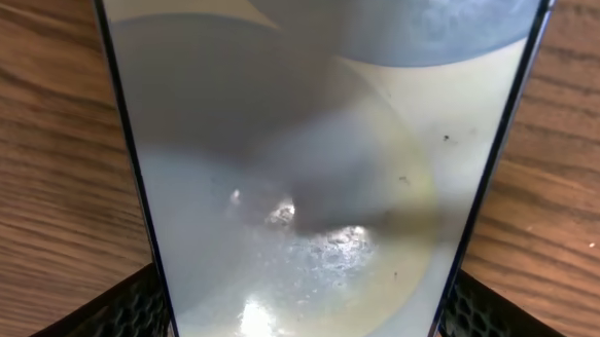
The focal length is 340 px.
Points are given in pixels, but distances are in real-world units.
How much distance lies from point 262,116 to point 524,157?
59mm

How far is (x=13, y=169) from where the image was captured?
0.278 ft

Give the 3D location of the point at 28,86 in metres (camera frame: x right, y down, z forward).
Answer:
(-0.059, -0.018, 0.073)

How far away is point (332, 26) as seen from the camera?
0.06 meters

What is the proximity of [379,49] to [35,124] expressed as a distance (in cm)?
7.8

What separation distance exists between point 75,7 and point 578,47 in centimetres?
9.6

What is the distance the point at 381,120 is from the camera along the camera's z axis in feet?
0.22

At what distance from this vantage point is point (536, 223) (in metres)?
0.08

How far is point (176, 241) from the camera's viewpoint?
86 mm

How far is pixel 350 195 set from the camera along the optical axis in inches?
3.00

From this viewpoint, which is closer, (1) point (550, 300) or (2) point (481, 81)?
(2) point (481, 81)

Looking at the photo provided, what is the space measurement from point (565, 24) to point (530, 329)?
5.7 centimetres

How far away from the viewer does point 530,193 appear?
7.7 cm

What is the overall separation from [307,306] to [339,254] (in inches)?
0.83

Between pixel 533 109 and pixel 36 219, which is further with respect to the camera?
pixel 36 219

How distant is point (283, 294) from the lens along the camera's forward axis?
0.09 metres

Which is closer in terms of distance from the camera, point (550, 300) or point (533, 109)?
point (533, 109)

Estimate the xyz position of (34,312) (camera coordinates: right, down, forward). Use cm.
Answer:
(-8.9, 4.8, 11.4)

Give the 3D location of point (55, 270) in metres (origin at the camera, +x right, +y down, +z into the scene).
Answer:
(-0.074, 0.031, 0.103)

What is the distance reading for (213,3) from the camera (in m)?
0.06
